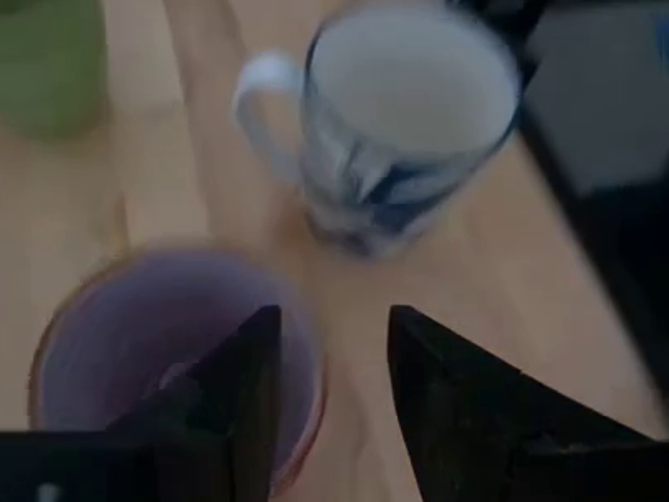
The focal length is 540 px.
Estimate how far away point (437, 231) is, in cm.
31.2
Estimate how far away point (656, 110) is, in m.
1.55
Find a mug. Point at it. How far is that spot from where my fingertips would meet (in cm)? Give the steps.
Where the fingertips would meet: pixel (345, 337), depth ≈ 11.0 cm
Mug: pixel (408, 85), depth ≈ 21.5 cm
Ahead = object depth - fingertip depth = 21.5 - 11.0 = 10.5 cm
Right of the fingertips ≈ 3.5 cm
Down from the fingertips ≈ -8.2 cm
Distance = √(ahead² + right² + down²) = √(10.5² + 3.5² + (-8.2)²) = 13.8 cm
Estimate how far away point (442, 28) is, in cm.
22.9
